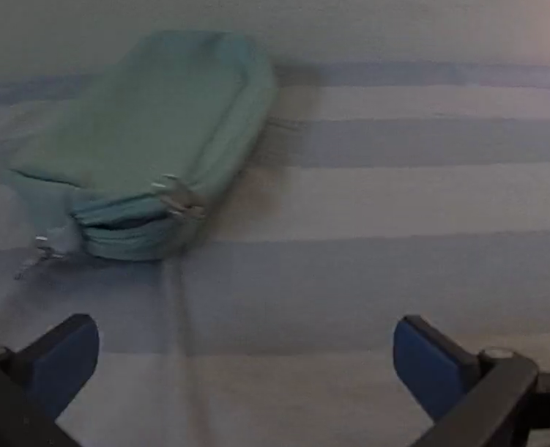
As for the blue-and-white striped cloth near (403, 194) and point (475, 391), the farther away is the blue-and-white striped cloth near (403, 194).
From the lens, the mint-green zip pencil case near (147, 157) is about 25.0 centimetres away.
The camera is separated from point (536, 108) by 35.7 centimetres.
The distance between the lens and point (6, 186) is 28.1 centimetres.
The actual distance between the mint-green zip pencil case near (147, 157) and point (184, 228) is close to 4.7 centimetres.
